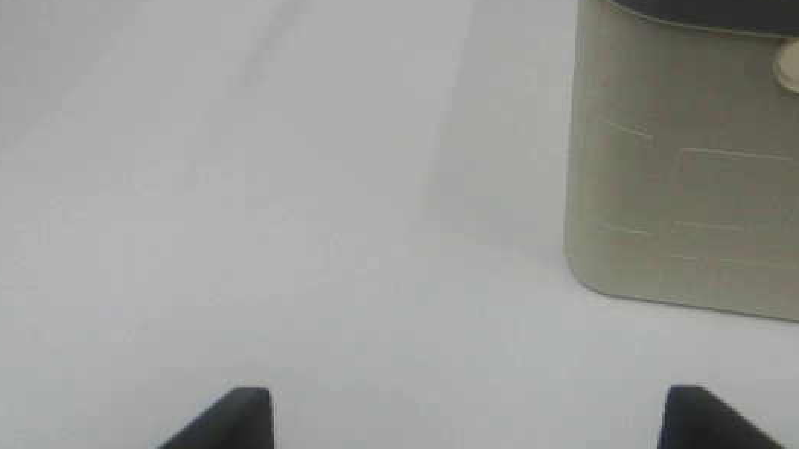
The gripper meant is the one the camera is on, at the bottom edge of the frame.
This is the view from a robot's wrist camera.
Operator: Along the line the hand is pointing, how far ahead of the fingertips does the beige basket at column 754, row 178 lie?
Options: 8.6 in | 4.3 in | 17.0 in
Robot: 8.6 in
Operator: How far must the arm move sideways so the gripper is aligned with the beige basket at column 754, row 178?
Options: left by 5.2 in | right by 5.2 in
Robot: right by 5.2 in
